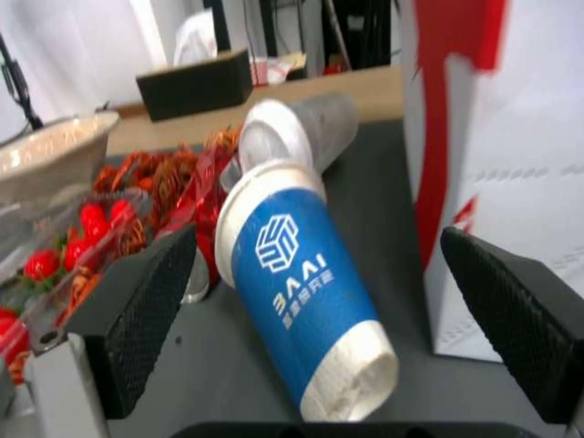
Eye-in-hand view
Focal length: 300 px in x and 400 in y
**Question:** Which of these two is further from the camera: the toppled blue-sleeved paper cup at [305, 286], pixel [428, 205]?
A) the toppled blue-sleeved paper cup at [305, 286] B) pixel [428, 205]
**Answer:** B) pixel [428, 205]

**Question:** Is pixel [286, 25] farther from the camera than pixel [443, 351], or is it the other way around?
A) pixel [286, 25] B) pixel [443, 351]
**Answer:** A) pixel [286, 25]

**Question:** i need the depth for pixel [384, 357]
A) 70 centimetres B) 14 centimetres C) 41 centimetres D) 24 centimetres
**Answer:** B) 14 centimetres

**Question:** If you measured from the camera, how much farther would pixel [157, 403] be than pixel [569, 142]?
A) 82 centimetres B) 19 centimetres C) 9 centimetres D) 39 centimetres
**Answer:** C) 9 centimetres

